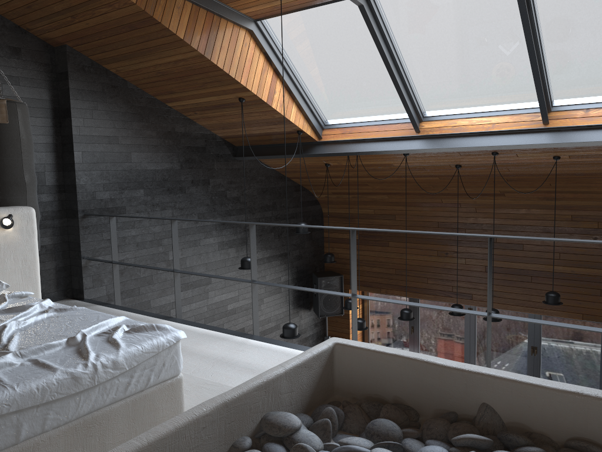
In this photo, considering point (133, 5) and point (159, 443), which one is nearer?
point (159, 443)

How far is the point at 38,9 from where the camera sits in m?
4.69

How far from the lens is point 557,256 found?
7.07 meters

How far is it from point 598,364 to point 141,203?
6556 millimetres

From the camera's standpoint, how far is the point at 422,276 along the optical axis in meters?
8.24

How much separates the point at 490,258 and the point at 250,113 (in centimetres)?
374

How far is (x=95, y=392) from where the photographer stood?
77.3 inches

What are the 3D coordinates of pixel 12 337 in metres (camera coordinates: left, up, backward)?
(1.22, -0.48, -2.21)

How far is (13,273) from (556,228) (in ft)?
21.1

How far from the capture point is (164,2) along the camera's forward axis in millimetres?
4520

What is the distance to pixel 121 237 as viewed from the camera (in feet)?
19.2

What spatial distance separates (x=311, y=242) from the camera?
8.96 m

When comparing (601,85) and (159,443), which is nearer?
(159,443)

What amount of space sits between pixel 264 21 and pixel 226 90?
0.83m

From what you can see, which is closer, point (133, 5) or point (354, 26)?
point (133, 5)

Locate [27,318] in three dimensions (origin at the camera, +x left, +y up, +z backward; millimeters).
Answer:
(1337, -459, -2553)

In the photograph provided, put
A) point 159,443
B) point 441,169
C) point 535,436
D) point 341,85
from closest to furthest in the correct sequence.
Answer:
point 159,443
point 535,436
point 341,85
point 441,169

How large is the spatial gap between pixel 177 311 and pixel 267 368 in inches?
62.4

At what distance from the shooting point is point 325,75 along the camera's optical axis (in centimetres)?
587

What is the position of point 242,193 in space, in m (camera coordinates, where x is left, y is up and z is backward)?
(0.84, 0.45, -7.47)

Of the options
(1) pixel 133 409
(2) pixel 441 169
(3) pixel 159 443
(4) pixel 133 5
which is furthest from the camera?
(2) pixel 441 169

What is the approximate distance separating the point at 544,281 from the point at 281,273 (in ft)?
12.6

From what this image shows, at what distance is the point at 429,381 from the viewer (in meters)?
2.00
